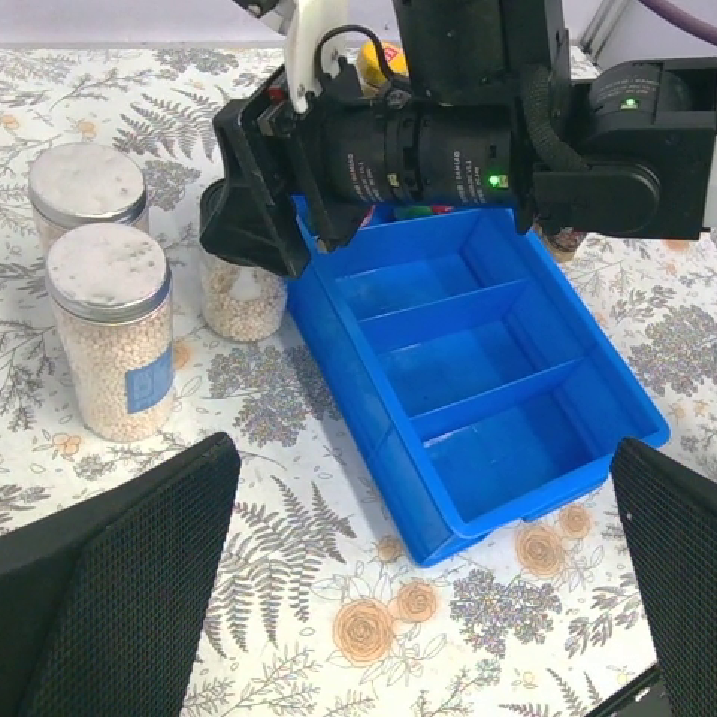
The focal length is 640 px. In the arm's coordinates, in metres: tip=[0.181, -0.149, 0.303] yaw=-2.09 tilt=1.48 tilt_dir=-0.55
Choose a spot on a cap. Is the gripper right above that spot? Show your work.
Cap: at (105, 260)
Spot straight below the gripper: (279, 664)
Offset right in the image ≈ -0.124 m
Offset up in the image ≈ 0.155 m
Image right, in the arm's axes = (cos(yaw), sin(yaw)) = (cos(-2.09), sin(-2.09)) = (-0.496, -0.868)
Image up, in the arm's axes = (-sin(yaw), cos(yaw)) = (0.868, -0.496)
Move = offset right × image right + offset up × image up = -0.124 × (-0.496, -0.868) + 0.155 × (0.868, -0.496) = (0.196, 0.031) m
New position = tip + move = (0.181, -0.149) + (0.196, 0.031) = (0.377, -0.118) m
Length of the move = √(0.196² + 0.031²) = 0.198 m
Lined up (within 0.02 m)? 0.198 ≥ 0.02, so no
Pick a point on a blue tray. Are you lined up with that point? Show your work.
Blue tray: at (492, 399)
Spot straight below the gripper: (279, 664)
Offset right in the image ≈ 0.129 m
Offset up in the image ≈ 0.184 m
Image right, in the arm's axes = (cos(yaw), sin(yaw)) = (cos(-2.09), sin(-2.09)) = (-0.496, -0.868)
Image up, in the arm's axes = (-sin(yaw), cos(yaw)) = (0.868, -0.496)
Move = offset right × image right + offset up × image up = 0.129 × (-0.496, -0.868) + 0.184 × (0.868, -0.496) = (0.096, -0.203) m
New position = tip + move = (0.181, -0.149) + (0.096, -0.203) = (0.277, -0.352) m
Length of the move = √(0.096² + (-0.203)²) = 0.225 m
Lined up (within 0.02 m)? 0.225 ≥ 0.02, so no
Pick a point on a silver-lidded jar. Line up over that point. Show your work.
Silver-lidded jar: at (87, 185)
Spot straight below the gripper: (279, 664)
Offset right in the image ≈ -0.146 m
Offset up in the image ≈ 0.203 m
Image right, in the arm's axes = (cos(yaw), sin(yaw)) = (cos(-2.09), sin(-2.09)) = (-0.496, -0.868)
Image up, in the arm's axes = (-sin(yaw), cos(yaw)) = (0.868, -0.496)
Move = offset right × image right + offset up × image up = -0.146 × (-0.496, -0.868) + 0.203 × (0.868, -0.496) = (0.249, 0.026) m
New position = tip + move = (0.181, -0.149) + (0.249, 0.026) = (0.430, -0.123) m
Length of the move = √(0.249² + 0.026²) = 0.250 m
Already lined up (within 0.02 m)? 0.250 ≥ 0.02, so no
